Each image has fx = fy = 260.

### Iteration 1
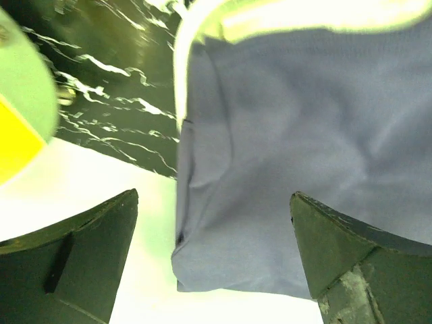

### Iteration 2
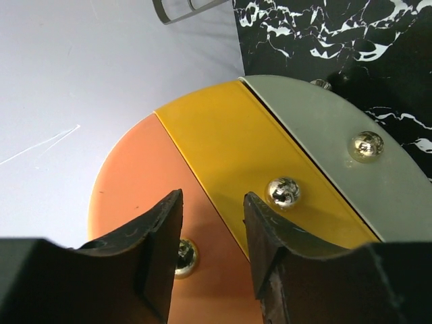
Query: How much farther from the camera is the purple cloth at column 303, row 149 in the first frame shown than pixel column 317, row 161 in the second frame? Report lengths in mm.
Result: 36 mm.
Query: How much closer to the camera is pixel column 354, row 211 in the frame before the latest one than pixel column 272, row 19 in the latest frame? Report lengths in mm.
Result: 67 mm.
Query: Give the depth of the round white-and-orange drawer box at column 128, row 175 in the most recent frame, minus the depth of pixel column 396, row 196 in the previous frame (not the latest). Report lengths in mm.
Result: -45 mm.
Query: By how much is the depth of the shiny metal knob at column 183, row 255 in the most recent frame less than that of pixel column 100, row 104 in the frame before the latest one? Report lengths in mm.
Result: 207 mm.
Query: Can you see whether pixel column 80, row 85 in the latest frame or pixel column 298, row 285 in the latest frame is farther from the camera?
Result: Pixel column 80, row 85 in the latest frame.
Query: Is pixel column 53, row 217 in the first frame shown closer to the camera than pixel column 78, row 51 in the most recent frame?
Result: No.
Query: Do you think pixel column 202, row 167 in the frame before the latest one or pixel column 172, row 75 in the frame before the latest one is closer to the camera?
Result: Pixel column 202, row 167 in the frame before the latest one.
